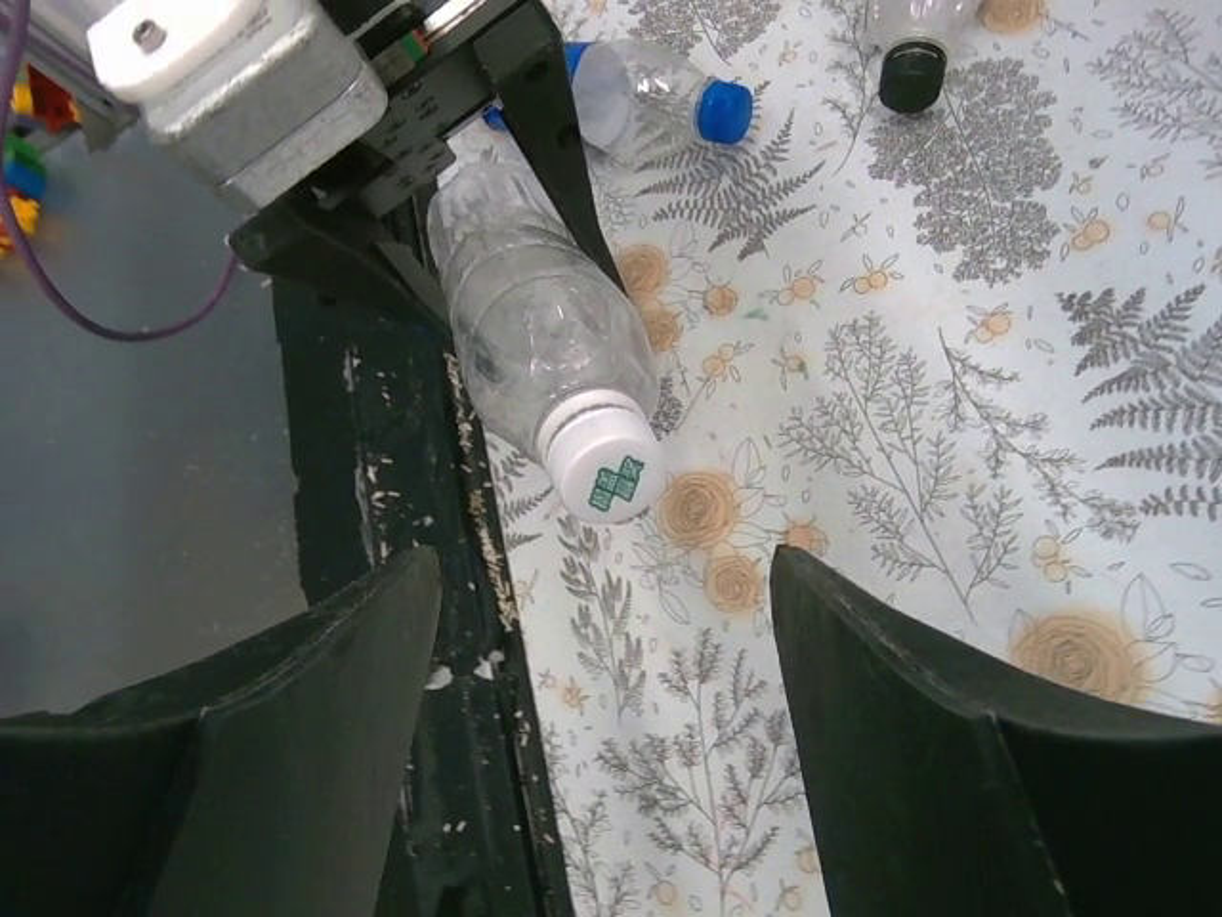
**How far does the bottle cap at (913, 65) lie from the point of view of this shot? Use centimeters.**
36.1 cm from the camera.

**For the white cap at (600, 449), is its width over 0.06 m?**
no

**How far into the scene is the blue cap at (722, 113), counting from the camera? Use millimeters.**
Roughly 392 mm.

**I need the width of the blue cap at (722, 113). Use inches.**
It's about 1.2 in across.

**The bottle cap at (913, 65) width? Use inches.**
Close to 1.1 in.

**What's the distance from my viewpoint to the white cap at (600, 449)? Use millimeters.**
Around 185 mm.

